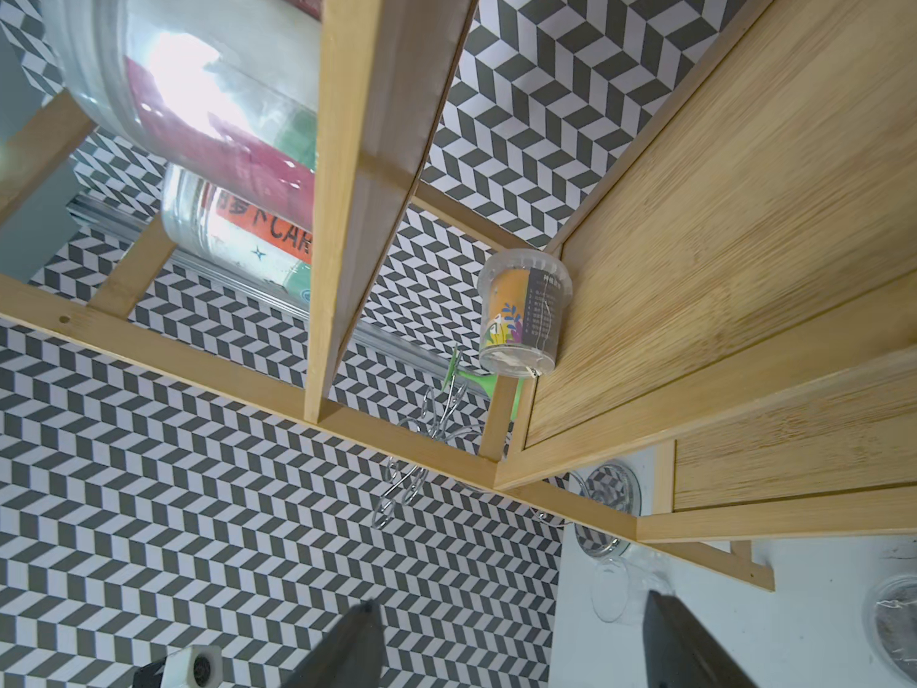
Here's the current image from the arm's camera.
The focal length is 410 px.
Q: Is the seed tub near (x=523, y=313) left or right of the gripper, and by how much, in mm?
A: 29 mm to the right
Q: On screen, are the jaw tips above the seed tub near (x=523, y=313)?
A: no
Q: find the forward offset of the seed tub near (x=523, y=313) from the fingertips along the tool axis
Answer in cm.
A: 19.1 cm
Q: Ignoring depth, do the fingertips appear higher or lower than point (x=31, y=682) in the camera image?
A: higher
